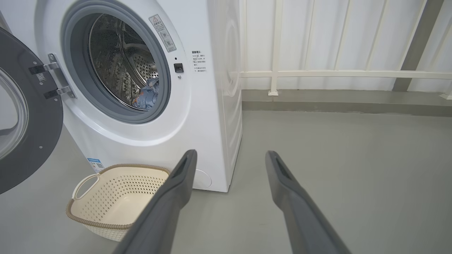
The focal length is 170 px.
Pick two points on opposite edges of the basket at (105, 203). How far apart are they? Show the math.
True size ≈ 23.3 cm
Edges: (88, 228), (134, 164)
Size in the image = √((134 − 88)² + (228 − 164)²) = 79 px
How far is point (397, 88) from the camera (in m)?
1.186
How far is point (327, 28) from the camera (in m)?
1.047
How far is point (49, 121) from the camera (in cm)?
49.0
